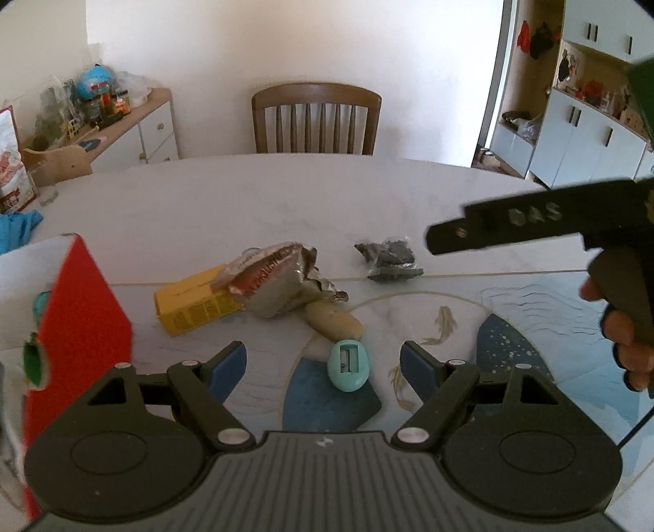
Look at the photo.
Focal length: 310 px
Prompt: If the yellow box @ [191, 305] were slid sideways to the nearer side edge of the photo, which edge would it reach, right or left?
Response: left

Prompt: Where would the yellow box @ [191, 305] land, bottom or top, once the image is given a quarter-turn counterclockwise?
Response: bottom

